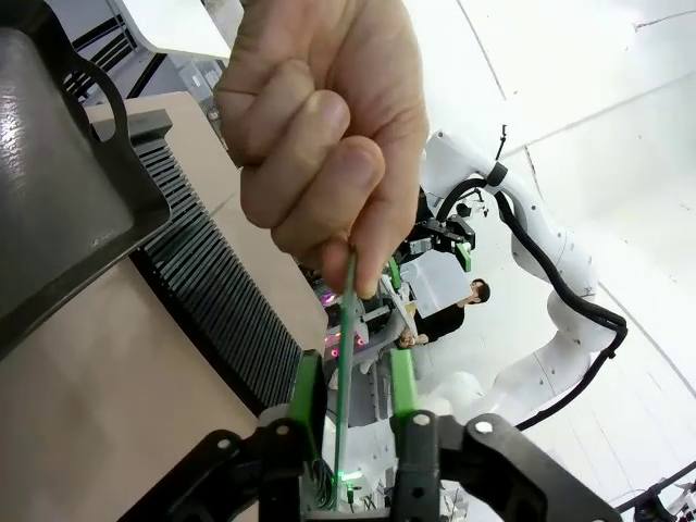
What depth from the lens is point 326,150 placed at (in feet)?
0.469

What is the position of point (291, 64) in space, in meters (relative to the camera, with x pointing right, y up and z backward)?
(-0.022, 0.081, -0.142)

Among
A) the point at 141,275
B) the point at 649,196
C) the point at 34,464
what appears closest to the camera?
the point at 34,464

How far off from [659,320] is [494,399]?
3021 mm

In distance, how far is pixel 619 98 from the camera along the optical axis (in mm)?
3214

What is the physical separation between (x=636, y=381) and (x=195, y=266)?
324.1cm

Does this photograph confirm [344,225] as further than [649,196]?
No

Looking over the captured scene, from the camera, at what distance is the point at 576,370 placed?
67.2 cm

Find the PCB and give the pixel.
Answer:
[346,360]

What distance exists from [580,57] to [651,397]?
3.184 meters

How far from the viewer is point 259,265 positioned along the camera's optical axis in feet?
2.265

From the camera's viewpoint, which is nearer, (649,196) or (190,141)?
(190,141)

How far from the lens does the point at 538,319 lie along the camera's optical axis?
3394 mm

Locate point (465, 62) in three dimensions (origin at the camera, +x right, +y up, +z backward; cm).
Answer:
(108.3, 188.0, -318.2)

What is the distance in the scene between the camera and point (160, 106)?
565mm

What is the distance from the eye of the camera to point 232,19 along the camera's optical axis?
281.4 cm

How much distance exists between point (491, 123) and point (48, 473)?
12.993ft

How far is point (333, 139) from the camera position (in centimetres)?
14.2
